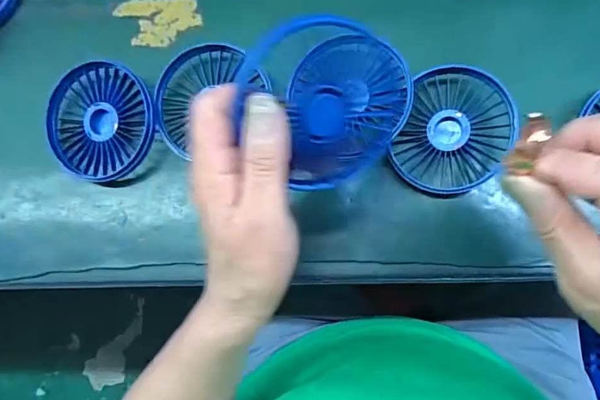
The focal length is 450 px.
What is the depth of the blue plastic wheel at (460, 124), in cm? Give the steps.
Endpoints: (450, 65), (450, 197)
Physical size ≈ 9.4 cm
Size in the image = 197 - 65 = 132 px
Distance = focal length × physical size / size in the image = 450 × 9.4 / 132 = 32.0 cm
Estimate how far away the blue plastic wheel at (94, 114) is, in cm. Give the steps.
Endpoints: (100, 60), (100, 184)
Physical size ≈ 9.4 cm
Size in the image = 184 - 60 = 124 px
Distance = focal length × physical size / size in the image = 450 × 9.4 / 124 = 34.1 cm
